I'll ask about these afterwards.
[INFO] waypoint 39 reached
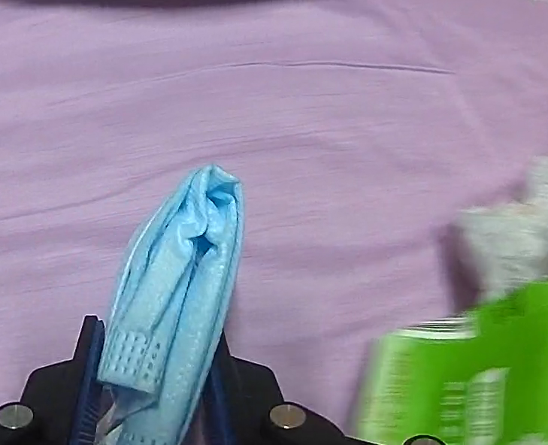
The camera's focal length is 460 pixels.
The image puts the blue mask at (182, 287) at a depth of 4.0 in.
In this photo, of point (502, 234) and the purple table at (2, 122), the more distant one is the purple table at (2, 122).
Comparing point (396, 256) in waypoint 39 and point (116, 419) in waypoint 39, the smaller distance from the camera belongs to point (116, 419) in waypoint 39.
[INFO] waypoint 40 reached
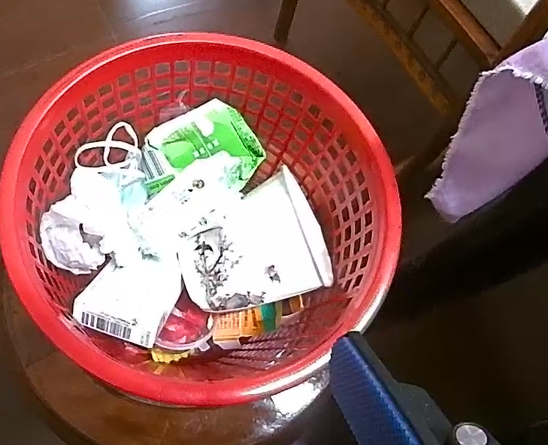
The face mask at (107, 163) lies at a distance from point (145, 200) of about 1.3 in.
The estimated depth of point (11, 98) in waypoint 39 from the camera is 6.6 in.
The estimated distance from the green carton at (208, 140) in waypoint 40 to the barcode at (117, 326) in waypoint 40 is 5.1 in.
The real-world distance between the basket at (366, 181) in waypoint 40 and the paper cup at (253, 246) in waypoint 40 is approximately 3.1 in.
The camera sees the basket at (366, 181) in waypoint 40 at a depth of 10.6 in.
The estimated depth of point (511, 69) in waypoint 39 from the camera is 9.6 in.
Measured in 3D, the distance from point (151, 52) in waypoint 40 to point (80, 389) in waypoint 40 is 10.9 in.
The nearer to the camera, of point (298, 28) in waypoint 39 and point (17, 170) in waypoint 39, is point (17, 170) in waypoint 39.
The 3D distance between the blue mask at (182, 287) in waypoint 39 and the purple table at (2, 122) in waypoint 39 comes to 4.7 in.
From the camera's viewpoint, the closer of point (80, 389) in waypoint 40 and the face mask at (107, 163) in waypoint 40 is the face mask at (107, 163) in waypoint 40.
